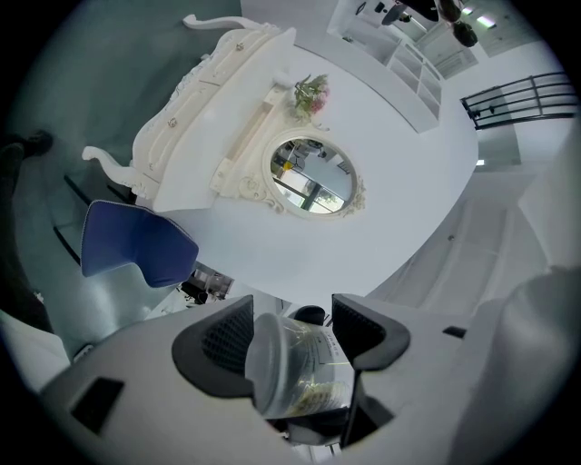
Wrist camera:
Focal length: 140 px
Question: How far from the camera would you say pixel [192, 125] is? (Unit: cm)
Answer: 30.0

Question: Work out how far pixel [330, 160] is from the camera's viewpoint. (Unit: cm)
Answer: 80.2

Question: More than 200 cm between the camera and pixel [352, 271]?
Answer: No

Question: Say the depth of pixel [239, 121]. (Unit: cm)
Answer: 51.0

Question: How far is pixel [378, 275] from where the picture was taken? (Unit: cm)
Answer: 100.3

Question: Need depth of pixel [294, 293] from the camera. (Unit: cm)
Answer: 95.1

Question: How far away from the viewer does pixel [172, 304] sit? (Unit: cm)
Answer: 261.8

